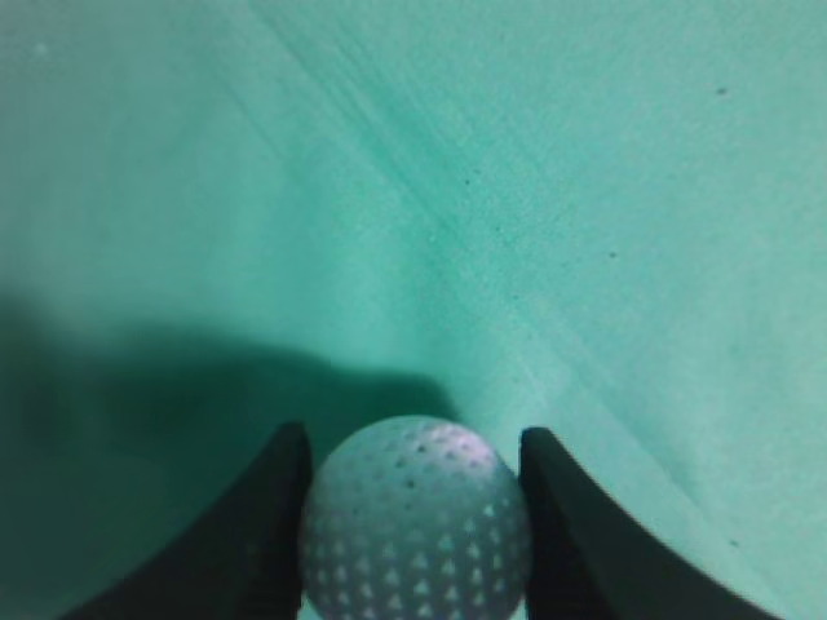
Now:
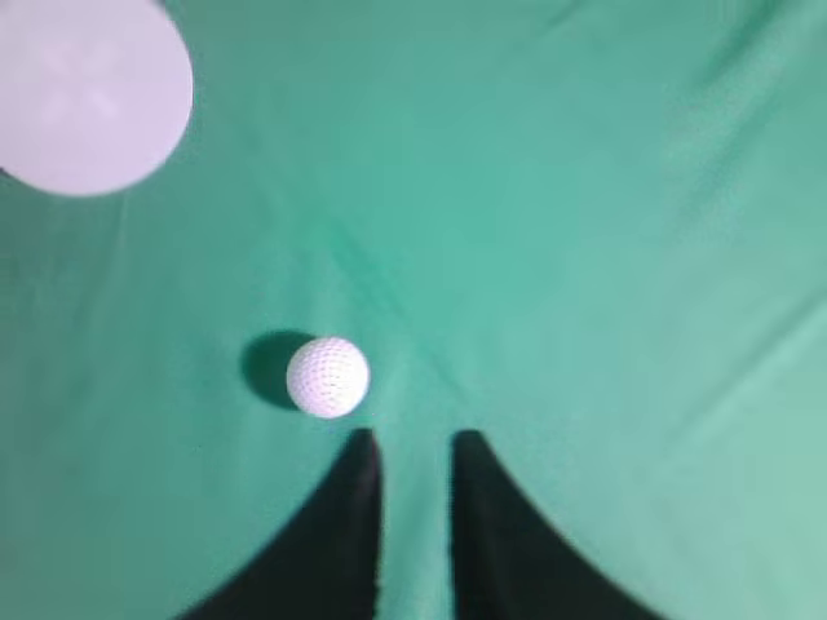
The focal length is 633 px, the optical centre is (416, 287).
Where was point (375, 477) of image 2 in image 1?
on the gripper
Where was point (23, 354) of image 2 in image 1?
out of view
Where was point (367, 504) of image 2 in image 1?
on the gripper
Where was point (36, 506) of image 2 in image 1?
out of view
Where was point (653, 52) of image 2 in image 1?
out of view
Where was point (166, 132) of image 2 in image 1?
out of view
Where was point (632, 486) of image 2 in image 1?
out of view
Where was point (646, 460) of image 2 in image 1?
out of view
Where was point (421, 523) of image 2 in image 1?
out of view
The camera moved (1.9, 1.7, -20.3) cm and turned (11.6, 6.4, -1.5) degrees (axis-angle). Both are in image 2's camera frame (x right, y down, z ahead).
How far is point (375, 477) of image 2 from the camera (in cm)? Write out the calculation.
Match in image 1: it moves with the camera, so can't triangulate
Estimated depth ≈ 9.7 cm
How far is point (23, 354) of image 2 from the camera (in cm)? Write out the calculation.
Match in image 1: out of view, so can't triangulate
Estimated depth ≈ 34.2 cm
